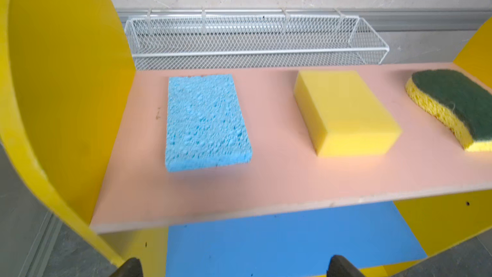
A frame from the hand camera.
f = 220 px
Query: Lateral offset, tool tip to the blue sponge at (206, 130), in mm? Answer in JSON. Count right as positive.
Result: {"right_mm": -27}
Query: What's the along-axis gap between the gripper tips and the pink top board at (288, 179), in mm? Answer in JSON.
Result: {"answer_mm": 94}
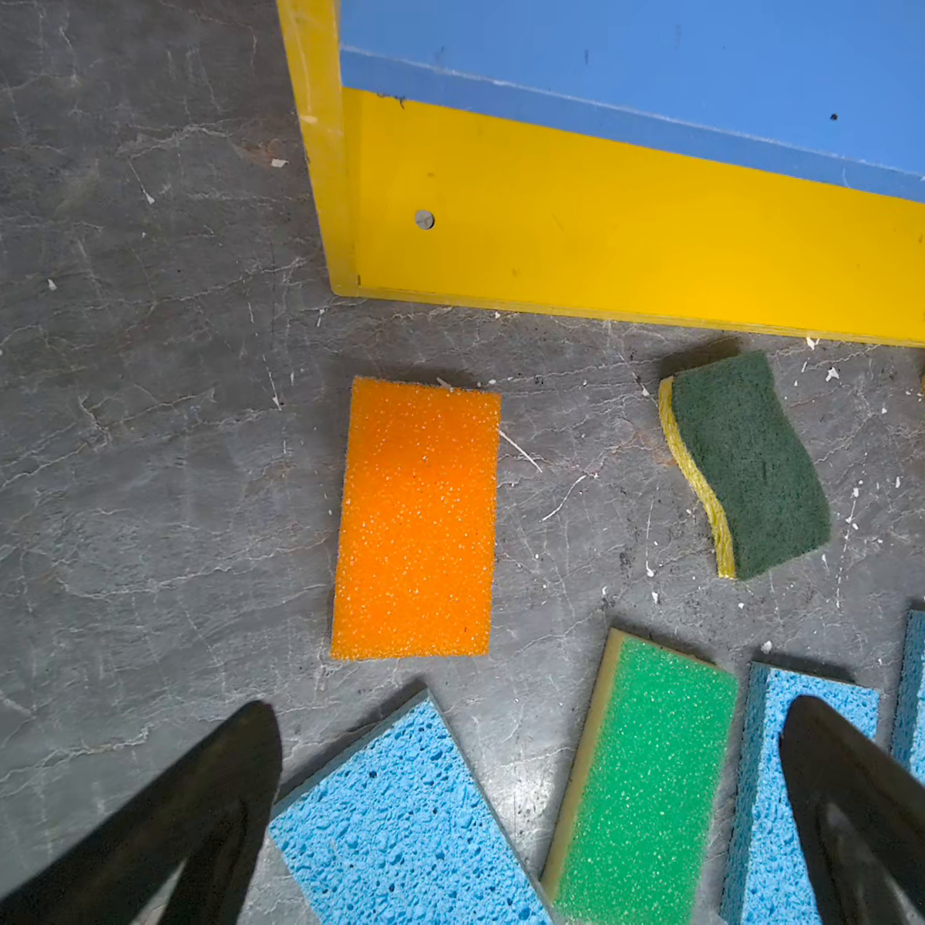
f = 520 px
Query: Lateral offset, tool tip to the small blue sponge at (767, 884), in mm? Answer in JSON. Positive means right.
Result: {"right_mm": 118}
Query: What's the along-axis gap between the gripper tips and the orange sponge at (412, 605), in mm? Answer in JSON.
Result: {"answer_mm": 110}
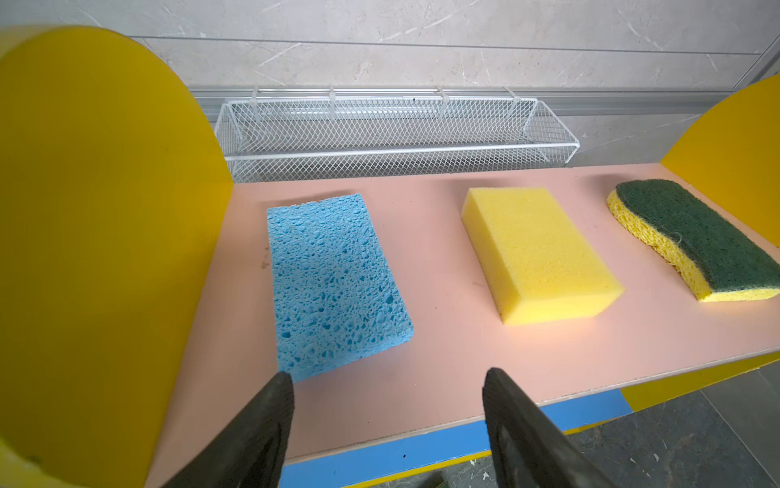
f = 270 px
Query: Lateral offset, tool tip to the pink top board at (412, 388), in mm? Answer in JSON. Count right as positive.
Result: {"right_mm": 13}
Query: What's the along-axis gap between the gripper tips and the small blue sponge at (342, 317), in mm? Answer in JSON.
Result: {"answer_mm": 58}
